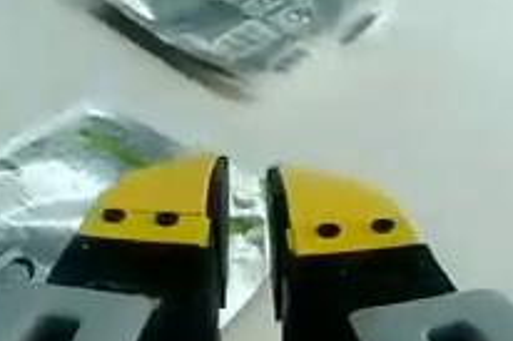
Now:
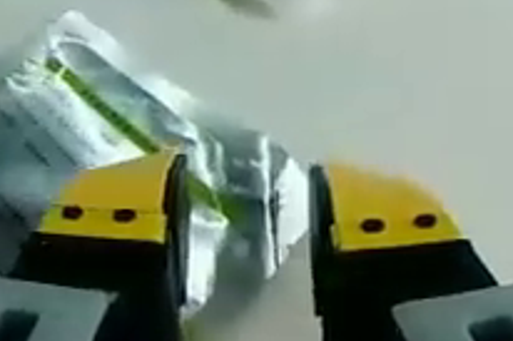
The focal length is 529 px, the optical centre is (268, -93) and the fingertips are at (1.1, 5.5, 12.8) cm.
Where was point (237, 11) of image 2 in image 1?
[225, 100]
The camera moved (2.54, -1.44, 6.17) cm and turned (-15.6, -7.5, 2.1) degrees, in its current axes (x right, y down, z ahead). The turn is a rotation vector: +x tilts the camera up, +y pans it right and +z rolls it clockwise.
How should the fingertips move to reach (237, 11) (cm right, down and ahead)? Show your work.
Same point in image 1: (225, 100)
Lens distortion: too large to triangulate
Depth by eye ≈ 18.9 cm
Right of the camera = (x − centre x) × depth ÷ focal length = (237 − 268) × 18.9 ÷ 529 = -1.1 cm
Down from the camera = (y − centre y) × depth ÷ focal length = (11 − (-93)) × 18.9 ÷ 529 = 3.7 cm
From the fingertips = (right, down, depth) − fingertips = (-1.1, 3.7, 18.9) − (1.1, 5.5, 12.8) = (-2.2, -1.8, 6.1) cm
Would the fingertips close on that exact spot? no
